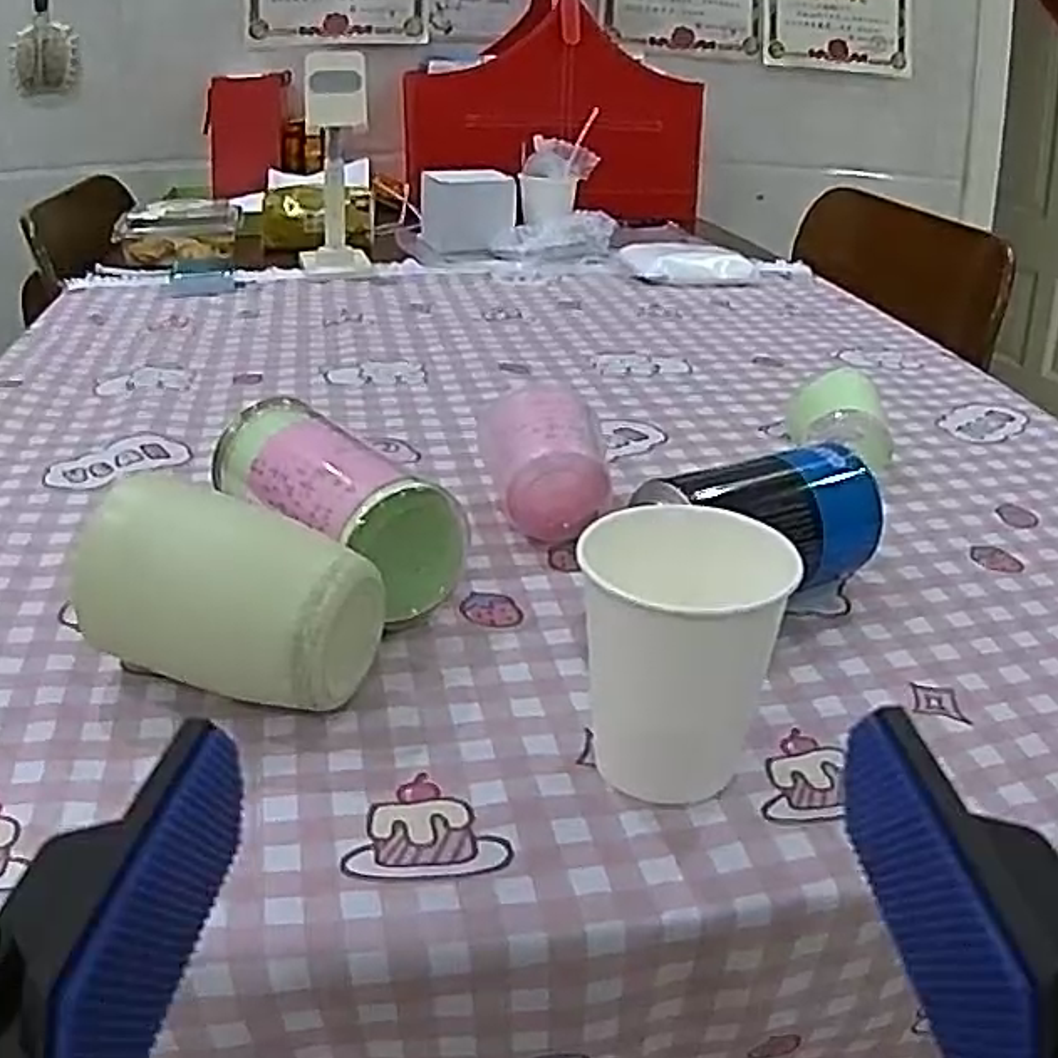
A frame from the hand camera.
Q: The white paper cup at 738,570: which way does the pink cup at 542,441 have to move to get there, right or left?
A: Right.
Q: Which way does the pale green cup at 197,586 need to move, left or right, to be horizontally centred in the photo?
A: Right.
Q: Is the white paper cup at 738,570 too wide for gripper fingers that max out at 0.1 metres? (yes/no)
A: No.
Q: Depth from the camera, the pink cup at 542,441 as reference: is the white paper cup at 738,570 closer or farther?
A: Closer.
